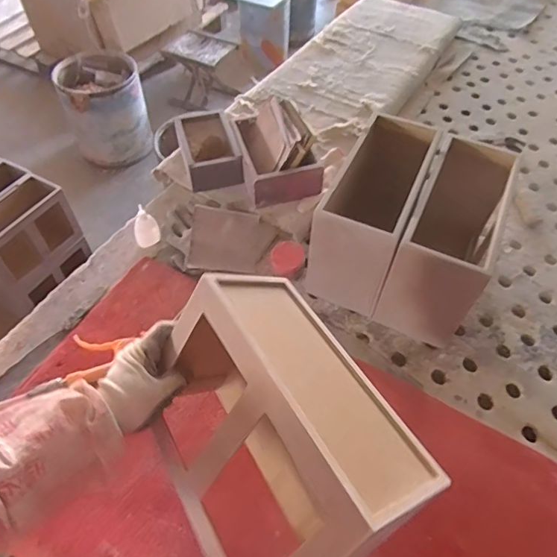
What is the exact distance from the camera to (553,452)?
0.67 metres

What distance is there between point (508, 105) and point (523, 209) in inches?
16.54

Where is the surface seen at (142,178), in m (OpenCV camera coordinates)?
(-0.616, -0.451, 2.039)

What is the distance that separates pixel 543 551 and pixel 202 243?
66.8 cm

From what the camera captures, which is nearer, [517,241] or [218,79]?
[517,241]

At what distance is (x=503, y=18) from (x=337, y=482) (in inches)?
65.57

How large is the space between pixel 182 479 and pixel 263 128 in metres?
0.67

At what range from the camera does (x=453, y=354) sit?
0.74 m

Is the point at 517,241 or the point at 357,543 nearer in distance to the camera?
the point at 357,543

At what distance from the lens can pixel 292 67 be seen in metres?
1.17

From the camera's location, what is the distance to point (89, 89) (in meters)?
1.83

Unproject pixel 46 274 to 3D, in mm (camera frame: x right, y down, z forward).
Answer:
(-714, -14, 1390)

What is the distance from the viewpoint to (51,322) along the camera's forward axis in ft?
2.45

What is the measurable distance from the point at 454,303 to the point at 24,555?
2.112ft

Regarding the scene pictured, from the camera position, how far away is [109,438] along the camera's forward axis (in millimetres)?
444

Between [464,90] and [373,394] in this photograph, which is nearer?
[373,394]

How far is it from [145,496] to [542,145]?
1125mm

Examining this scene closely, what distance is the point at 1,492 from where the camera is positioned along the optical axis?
1.205 feet

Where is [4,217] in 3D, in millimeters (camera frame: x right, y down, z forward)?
(-755, -169, 1245)

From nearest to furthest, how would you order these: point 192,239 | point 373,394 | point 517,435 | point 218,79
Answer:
1. point 373,394
2. point 517,435
3. point 192,239
4. point 218,79

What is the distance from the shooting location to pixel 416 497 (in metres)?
0.36

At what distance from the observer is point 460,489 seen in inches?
24.07

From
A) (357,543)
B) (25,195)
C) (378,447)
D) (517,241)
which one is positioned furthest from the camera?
(25,195)
